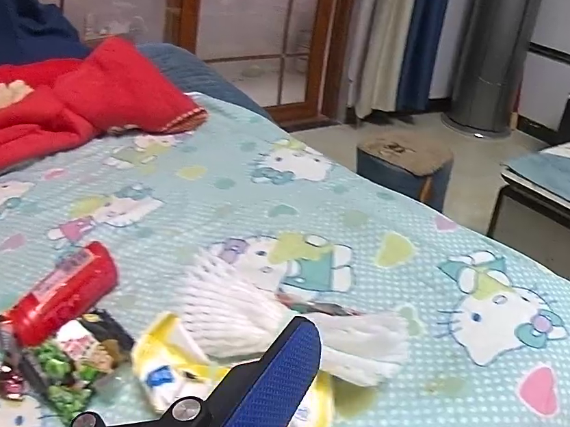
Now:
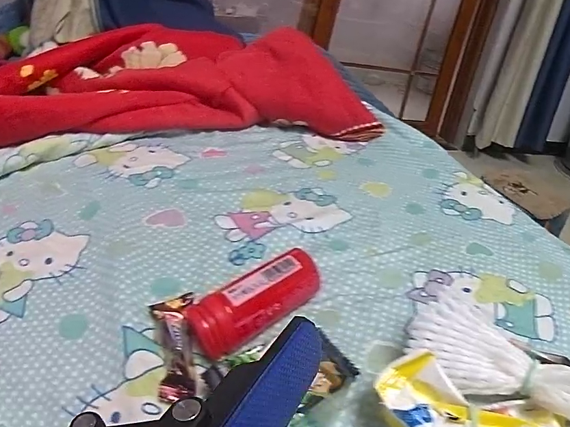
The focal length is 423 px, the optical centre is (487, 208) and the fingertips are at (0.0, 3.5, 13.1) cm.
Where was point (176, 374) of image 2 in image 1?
[5, 371]
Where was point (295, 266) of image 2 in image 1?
[90, 257]
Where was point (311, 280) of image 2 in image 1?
[106, 268]
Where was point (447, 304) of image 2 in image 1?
[203, 267]
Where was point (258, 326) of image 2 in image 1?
[63, 317]
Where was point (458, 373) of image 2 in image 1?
[215, 334]
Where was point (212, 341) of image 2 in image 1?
[27, 338]
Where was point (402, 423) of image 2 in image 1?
[146, 386]
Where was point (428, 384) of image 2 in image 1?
[178, 347]
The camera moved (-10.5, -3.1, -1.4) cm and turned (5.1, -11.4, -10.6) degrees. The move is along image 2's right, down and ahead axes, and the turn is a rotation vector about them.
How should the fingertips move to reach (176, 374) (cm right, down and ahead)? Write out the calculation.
Match in image 1: (5, 371)
Lens distortion: too large to triangulate
Estimated depth ≈ 16.0 cm
Right of the camera ≈ -15.9 cm
Down from the camera ≈ 8.5 cm
Offset = (right, down, depth) - fingertips = (-15.9, 8.5, 16.0) - (0.0, 3.5, 13.1) = (-15.9, 5.0, 2.9) cm
Between the fingers? no
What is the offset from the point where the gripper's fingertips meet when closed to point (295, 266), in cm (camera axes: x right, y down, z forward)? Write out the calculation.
Match in image 1: (90, 257)
Lens distortion: too large to triangulate
Estimated depth ≈ 24.6 cm
Right of the camera ≈ -12.1 cm
Down from the camera ≈ 3.7 cm
Offset = (right, down, depth) - fingertips = (-12.1, 3.7, 24.6) - (0.0, 3.5, 13.1) = (-12.1, 0.2, 11.5) cm
Between the fingers? no
